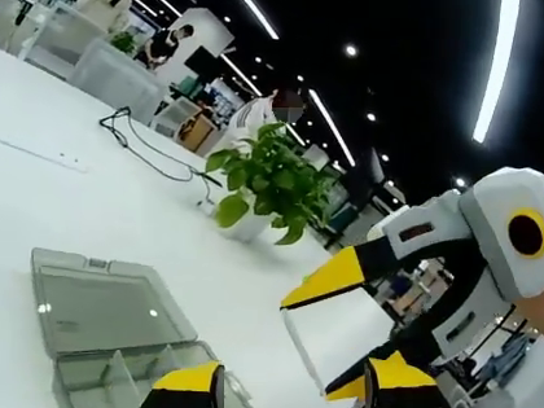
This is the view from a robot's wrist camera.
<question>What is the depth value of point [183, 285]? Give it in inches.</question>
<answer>about 15.1 in</answer>
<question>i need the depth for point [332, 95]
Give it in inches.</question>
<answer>about 190.2 in</answer>
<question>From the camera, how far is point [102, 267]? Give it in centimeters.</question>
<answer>about 24.8 cm</answer>
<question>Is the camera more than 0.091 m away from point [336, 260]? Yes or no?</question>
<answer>yes</answer>
